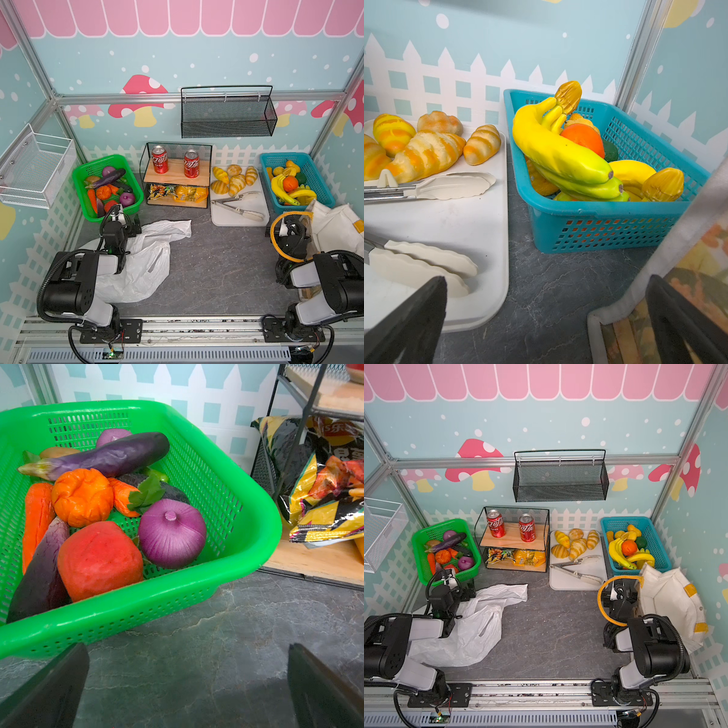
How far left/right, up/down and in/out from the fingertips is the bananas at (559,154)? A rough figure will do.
1 cm to the right, 2 cm up, 10 cm forward.

